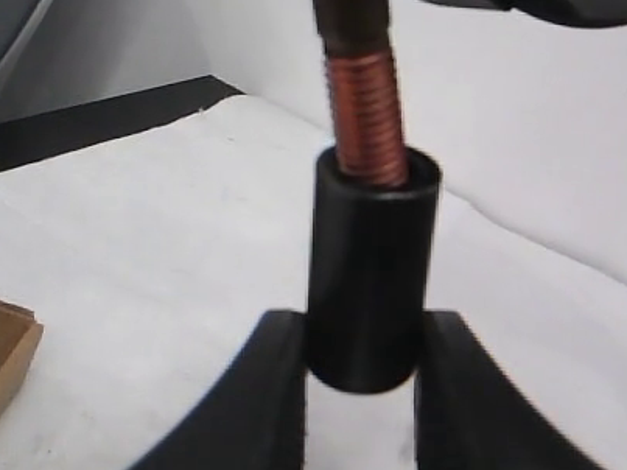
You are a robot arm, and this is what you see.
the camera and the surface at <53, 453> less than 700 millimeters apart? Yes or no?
yes

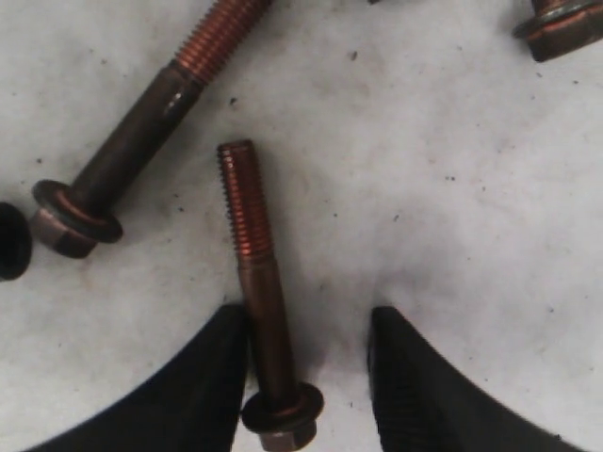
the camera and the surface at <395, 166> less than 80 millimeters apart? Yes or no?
no

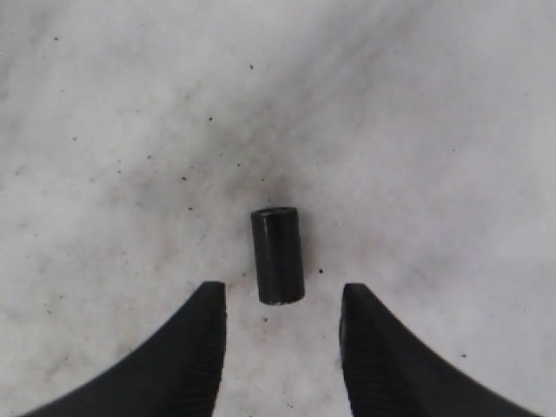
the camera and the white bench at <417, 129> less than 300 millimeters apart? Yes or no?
yes

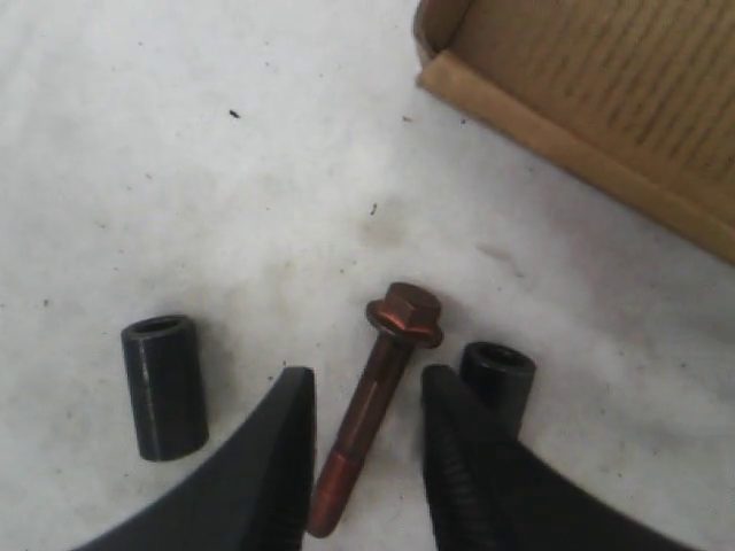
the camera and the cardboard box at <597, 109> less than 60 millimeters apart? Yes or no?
no

